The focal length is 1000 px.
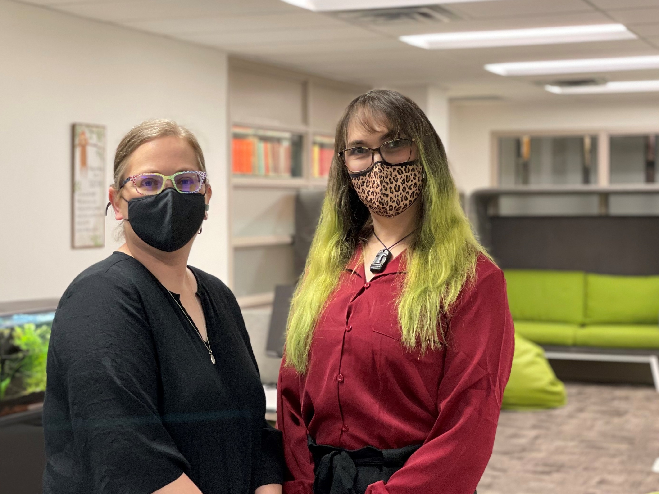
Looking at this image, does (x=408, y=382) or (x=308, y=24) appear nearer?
(x=408, y=382)

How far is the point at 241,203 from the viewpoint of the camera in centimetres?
739

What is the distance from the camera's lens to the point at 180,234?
191 centimetres

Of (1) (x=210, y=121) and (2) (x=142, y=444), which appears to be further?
(1) (x=210, y=121)

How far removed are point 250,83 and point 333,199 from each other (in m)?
5.43

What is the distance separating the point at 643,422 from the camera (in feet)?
23.8

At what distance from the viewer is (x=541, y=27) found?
5.92 m

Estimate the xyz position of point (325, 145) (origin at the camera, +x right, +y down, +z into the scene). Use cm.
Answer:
(-3, -89, 880)

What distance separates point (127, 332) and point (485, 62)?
608cm

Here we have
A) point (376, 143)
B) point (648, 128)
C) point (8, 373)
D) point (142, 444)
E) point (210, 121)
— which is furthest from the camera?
point (648, 128)

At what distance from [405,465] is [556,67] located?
631 cm

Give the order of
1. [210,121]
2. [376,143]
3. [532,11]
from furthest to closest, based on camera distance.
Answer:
[210,121], [532,11], [376,143]

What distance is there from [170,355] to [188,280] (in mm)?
237

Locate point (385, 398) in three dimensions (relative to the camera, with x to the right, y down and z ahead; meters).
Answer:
(0.11, 0.29, 1.97)

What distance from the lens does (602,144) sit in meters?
10.5

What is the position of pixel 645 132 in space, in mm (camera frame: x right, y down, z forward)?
(3194, -1158, 10354)

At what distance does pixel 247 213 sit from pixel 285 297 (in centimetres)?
213

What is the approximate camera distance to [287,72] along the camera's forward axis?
7905 mm

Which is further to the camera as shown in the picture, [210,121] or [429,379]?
[210,121]

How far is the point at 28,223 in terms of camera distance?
5.15 m

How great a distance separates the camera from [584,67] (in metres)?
7.74

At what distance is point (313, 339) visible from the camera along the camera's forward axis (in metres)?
2.08

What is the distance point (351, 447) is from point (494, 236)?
834 cm
